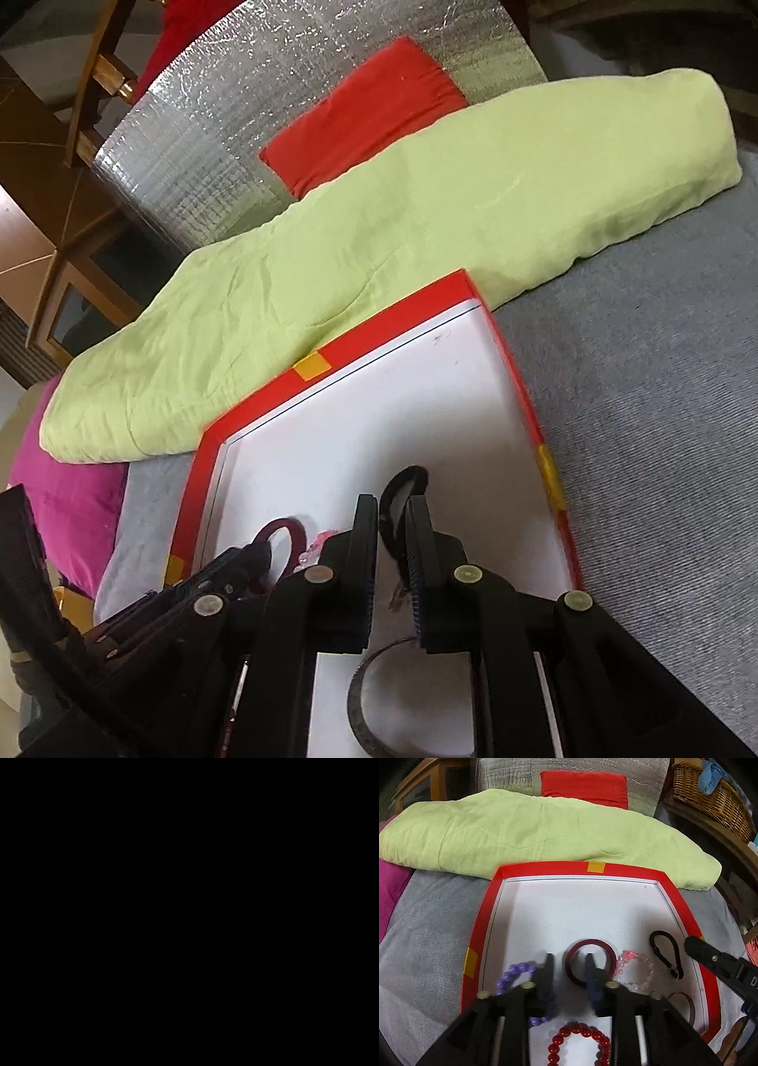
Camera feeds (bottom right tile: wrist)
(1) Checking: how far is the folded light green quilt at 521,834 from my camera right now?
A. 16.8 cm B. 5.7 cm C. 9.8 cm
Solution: A
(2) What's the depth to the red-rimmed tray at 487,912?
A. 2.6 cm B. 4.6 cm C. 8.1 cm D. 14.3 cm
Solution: D
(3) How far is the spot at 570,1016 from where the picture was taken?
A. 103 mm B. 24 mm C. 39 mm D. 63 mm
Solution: A
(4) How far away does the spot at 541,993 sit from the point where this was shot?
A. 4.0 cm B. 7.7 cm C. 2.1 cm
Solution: B
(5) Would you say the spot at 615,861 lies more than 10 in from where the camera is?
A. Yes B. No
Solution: B
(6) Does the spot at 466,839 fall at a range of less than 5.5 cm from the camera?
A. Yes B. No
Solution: B
